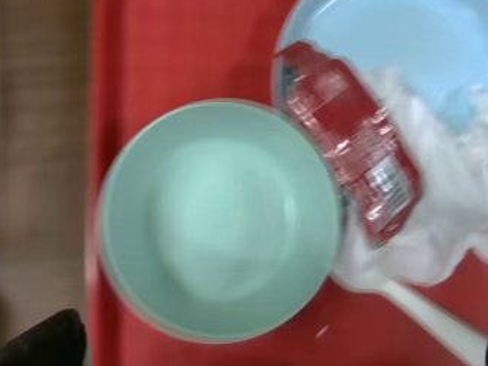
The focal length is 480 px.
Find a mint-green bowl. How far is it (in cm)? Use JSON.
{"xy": [220, 200], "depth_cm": 28.4}
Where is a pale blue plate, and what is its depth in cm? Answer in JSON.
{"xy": [401, 14], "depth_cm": 32.6}
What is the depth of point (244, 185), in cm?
28.6
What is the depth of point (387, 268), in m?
0.275
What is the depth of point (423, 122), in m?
0.300
